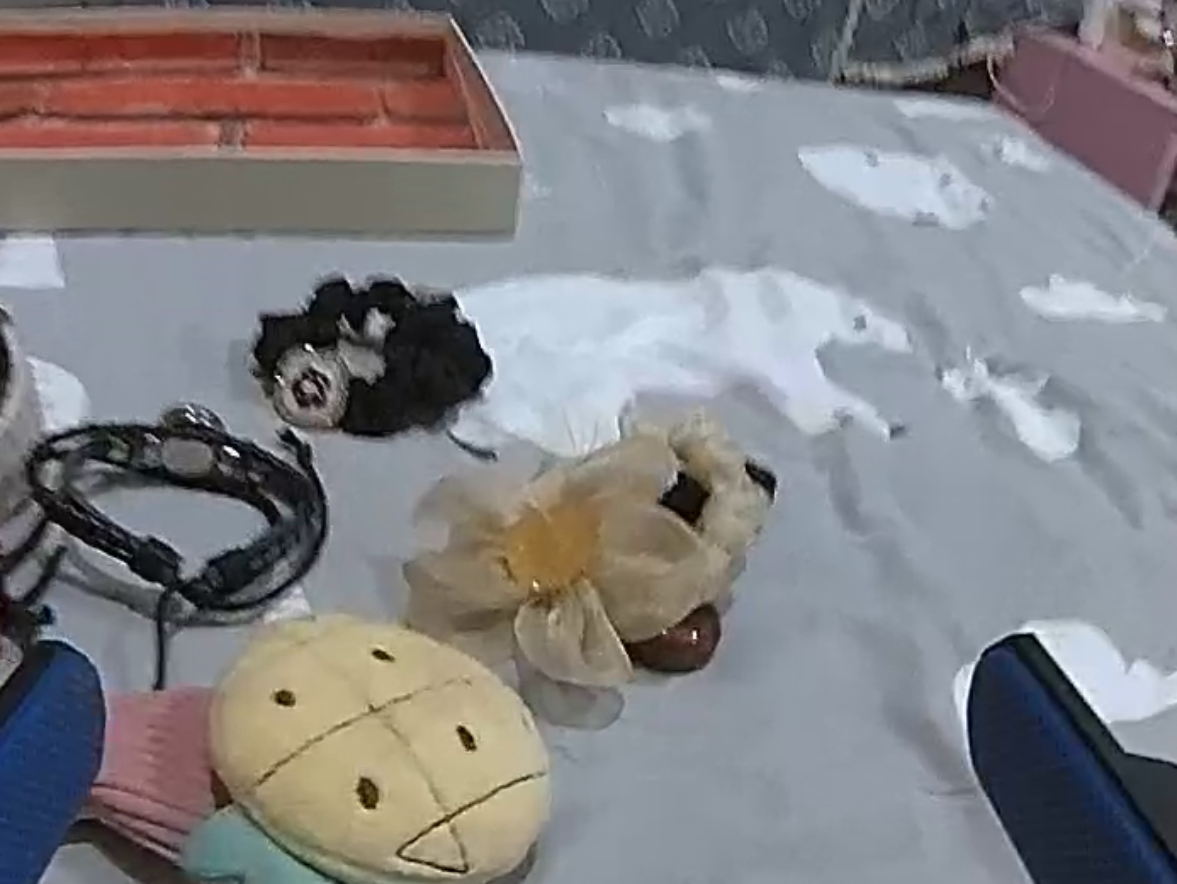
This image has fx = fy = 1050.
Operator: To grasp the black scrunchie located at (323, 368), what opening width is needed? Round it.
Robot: 3in
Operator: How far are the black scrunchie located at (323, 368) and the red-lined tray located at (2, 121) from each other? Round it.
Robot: 12in
